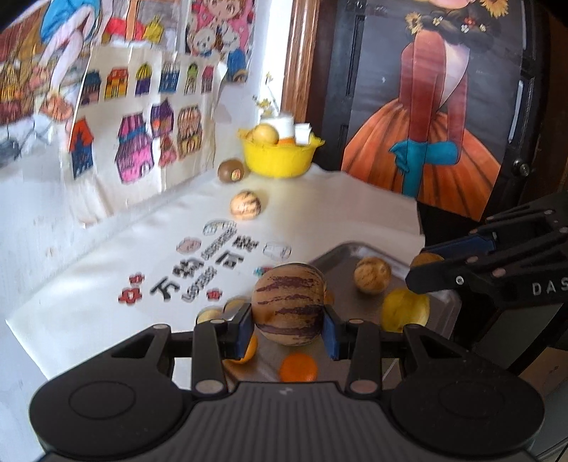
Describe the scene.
A black gripper holds a round, brown striped object above a white table. Below it is a dark, rounded tray with several round, fruit-like items, and a yellow container stands further back. Colourful pictures decorate the wall on the left, and another black robotic part reaches in from the right.
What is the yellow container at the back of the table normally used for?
It is normally used for holding things such as fruit or other small items.
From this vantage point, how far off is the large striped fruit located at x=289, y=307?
13.2 cm
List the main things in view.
Black gripper, striped round object, fruit-like items, dark tray, yellow container, white table, colourful pictures
